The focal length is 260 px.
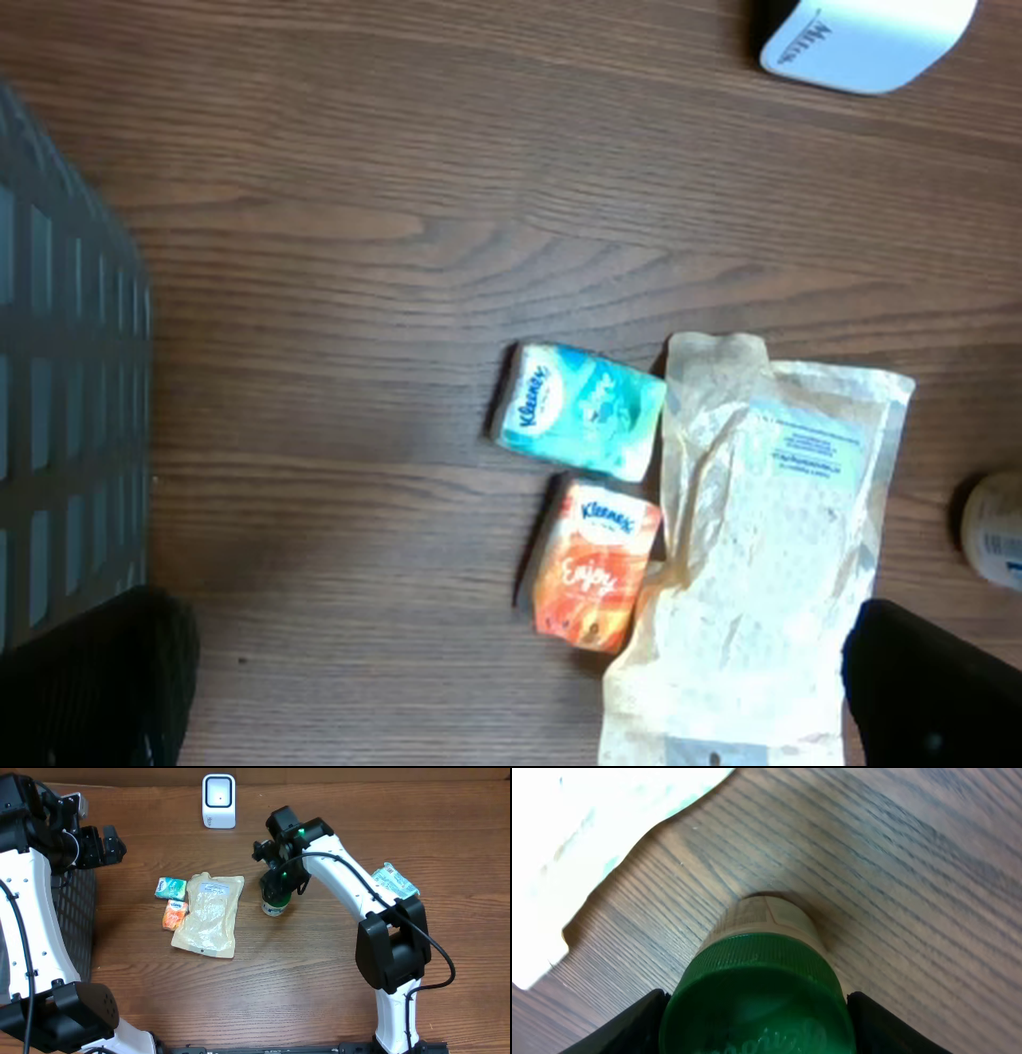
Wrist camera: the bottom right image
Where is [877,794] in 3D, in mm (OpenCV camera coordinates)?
(60, -62, 137)

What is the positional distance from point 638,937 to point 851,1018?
15.6 cm

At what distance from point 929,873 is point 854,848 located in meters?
0.04

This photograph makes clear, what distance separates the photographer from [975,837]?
0.440ft

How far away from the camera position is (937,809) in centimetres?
13.4

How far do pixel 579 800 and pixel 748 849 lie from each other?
0.09m

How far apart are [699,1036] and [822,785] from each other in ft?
0.44

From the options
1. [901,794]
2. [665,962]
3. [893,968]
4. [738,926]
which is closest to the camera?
[738,926]

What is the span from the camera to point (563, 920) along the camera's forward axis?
0.17 metres

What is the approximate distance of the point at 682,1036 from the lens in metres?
0.08

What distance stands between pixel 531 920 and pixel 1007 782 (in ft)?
0.93

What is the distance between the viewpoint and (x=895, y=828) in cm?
14.0

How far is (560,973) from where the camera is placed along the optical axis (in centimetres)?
20.7

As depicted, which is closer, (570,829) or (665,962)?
(570,829)

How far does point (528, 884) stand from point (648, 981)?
0.10m

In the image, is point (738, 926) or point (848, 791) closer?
point (738, 926)

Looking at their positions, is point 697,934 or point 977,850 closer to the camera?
point 977,850

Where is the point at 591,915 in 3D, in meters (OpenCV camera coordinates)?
(-0.126, 0.005, 0.187)

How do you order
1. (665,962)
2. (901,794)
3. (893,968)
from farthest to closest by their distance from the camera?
1. (665,962)
2. (893,968)
3. (901,794)

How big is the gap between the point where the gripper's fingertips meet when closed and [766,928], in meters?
0.03

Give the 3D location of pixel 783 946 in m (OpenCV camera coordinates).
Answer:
(0.006, 0.012, 0.086)

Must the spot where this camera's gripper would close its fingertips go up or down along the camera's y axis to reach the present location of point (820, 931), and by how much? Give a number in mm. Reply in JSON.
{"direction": "up", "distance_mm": 21}

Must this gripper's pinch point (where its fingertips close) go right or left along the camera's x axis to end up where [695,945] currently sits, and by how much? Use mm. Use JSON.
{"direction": "left", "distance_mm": 48}

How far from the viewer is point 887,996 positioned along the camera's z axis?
0.539 feet

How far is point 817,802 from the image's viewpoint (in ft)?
0.47

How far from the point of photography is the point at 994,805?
12.9 cm

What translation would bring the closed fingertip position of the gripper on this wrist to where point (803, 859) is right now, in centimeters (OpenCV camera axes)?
(2.3, -6.5, 5.7)
